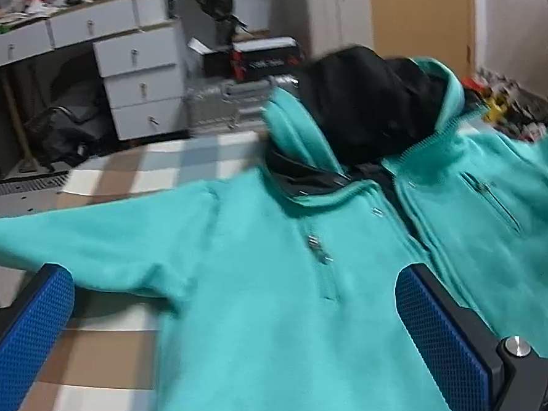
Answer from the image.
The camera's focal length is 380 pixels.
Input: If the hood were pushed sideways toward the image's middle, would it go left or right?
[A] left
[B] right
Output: A
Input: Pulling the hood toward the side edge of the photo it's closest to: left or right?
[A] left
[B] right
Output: B
